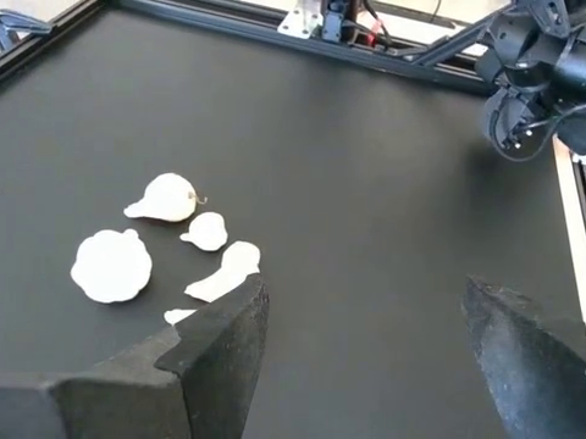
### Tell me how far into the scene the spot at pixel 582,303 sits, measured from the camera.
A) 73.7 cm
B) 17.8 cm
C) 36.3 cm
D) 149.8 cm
C) 36.3 cm

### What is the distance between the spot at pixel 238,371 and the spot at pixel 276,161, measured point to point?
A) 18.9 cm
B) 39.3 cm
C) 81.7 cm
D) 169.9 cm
B) 39.3 cm

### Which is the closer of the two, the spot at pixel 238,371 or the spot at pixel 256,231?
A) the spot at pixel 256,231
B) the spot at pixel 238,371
B) the spot at pixel 238,371

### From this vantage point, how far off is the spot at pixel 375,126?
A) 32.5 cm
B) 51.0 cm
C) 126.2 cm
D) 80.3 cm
B) 51.0 cm

